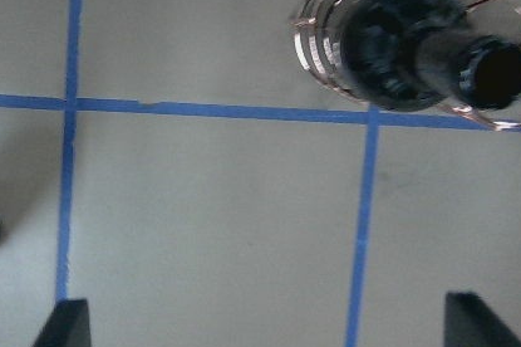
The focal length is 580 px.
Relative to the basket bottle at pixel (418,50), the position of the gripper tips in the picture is lower.
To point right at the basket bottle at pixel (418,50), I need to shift 76 millimeters to the right and 68 millimeters up.
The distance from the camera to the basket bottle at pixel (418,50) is 258 millimeters.
